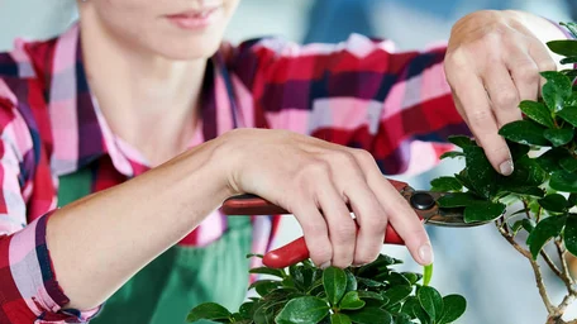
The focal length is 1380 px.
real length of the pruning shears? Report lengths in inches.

about 8 inches

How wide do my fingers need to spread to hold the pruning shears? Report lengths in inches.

about 2 inches

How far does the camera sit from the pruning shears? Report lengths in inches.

about 42 inches

